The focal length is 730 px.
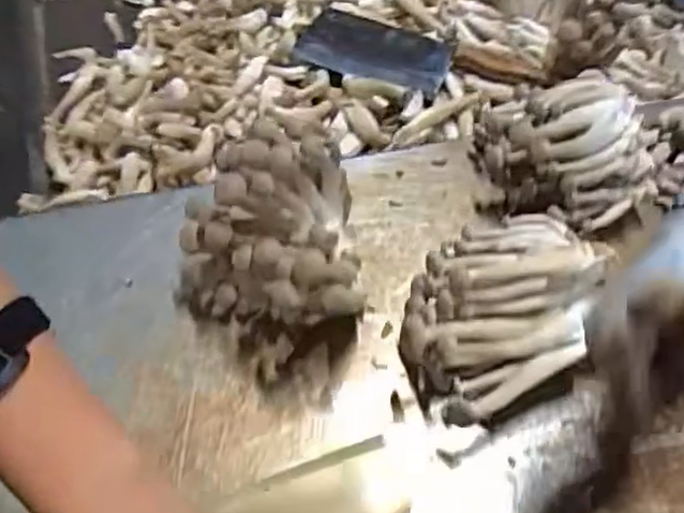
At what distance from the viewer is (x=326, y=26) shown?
37.03 inches

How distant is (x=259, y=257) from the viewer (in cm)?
53.4

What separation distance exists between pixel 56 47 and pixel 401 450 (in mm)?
887

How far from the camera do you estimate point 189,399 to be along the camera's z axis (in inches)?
22.93

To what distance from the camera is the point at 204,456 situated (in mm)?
553

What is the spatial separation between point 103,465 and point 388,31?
710 mm

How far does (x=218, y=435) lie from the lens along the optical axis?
0.565 metres

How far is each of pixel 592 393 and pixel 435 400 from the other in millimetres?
129

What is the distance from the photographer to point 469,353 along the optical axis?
55.3 centimetres

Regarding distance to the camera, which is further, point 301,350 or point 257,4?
point 257,4

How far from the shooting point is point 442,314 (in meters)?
0.563

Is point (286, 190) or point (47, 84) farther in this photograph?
point (47, 84)

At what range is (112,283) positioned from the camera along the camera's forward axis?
0.645 meters

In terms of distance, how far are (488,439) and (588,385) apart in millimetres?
98

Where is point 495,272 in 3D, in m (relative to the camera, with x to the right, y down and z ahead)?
(0.118, 0.012, 0.558)

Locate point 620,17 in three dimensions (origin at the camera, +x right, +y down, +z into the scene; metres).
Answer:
(0.344, -0.295, 0.901)

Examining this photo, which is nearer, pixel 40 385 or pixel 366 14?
pixel 40 385

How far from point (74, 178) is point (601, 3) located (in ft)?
2.237

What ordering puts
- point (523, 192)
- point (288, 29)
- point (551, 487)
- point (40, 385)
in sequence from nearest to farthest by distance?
point (40, 385), point (551, 487), point (523, 192), point (288, 29)

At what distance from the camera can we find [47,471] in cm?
33.9

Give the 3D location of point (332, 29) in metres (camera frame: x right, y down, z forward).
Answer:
(-0.012, -0.291, 0.935)

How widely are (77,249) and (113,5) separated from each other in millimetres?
647

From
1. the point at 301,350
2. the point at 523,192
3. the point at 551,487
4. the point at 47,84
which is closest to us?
the point at 551,487
